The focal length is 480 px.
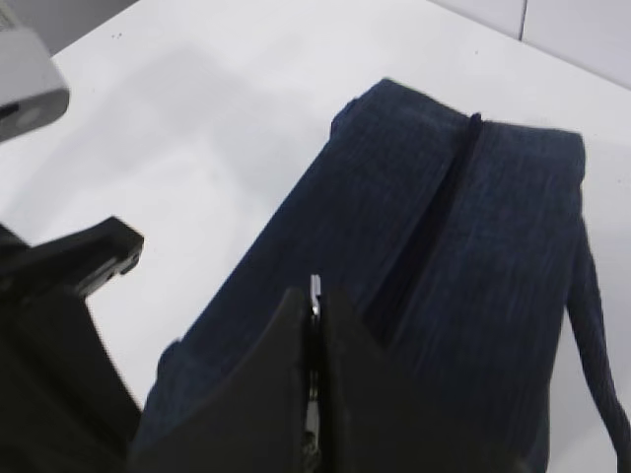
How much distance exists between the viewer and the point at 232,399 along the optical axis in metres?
0.073

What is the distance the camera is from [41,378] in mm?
143

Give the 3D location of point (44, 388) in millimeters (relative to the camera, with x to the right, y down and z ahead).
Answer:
(-79, 49, 141)

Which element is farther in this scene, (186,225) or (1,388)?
(186,225)

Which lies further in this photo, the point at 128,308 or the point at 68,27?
the point at 68,27

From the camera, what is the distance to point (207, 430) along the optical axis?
6.4 centimetres

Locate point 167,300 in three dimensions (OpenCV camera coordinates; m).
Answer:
(-0.129, 0.070, 0.417)

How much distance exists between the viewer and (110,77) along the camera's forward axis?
23.93 inches

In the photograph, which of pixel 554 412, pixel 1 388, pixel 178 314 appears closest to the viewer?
pixel 1 388

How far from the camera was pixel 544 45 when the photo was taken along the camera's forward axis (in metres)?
0.480

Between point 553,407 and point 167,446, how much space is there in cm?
32.0

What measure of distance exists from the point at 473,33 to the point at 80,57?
0.498 metres

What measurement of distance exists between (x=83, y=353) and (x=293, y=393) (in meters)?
0.106

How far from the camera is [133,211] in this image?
47.9 cm

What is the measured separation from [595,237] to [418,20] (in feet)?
1.027

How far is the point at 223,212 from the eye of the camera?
456 mm

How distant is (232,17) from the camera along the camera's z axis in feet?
2.050

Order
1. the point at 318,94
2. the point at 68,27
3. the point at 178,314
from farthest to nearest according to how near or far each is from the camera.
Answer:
1. the point at 68,27
2. the point at 318,94
3. the point at 178,314

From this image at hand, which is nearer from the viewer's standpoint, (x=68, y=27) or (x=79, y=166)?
(x=79, y=166)

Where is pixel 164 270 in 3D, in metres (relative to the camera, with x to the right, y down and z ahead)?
(-0.137, 0.046, 0.434)

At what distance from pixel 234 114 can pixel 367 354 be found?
47.0 centimetres

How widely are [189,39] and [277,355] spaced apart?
607mm

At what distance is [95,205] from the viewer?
494 mm
